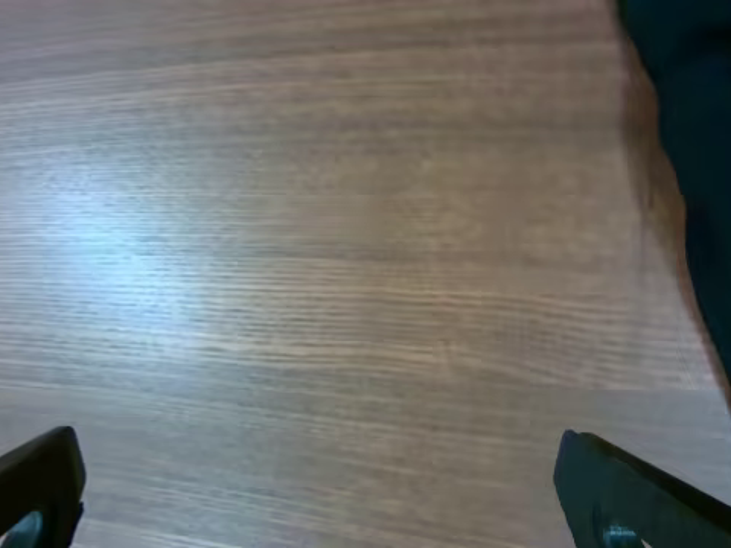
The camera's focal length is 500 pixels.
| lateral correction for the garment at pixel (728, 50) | Right 150 millimetres |
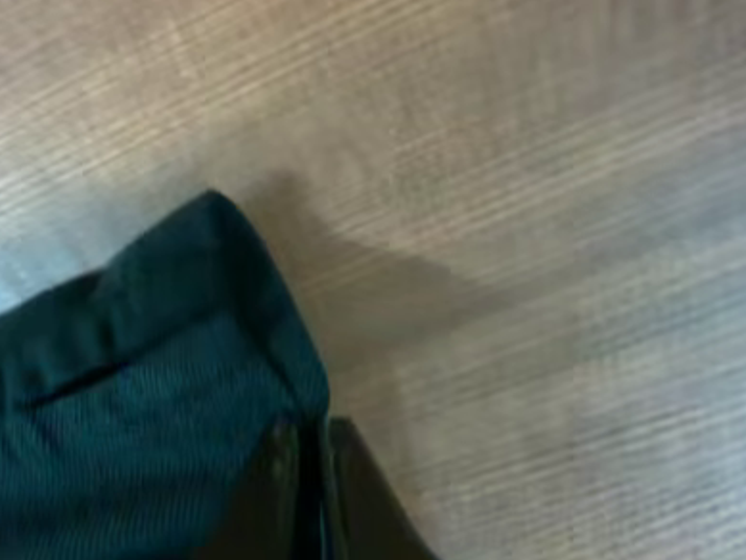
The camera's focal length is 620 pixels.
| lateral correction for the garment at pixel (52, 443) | Left 56 millimetres |
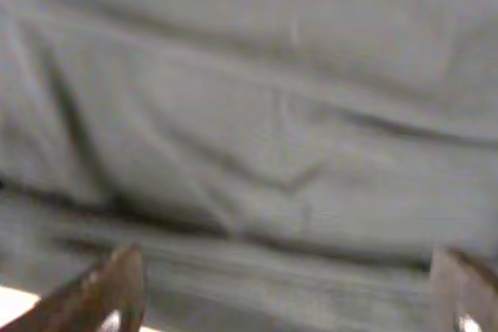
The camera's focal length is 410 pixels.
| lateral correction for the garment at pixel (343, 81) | Right 24 millimetres |
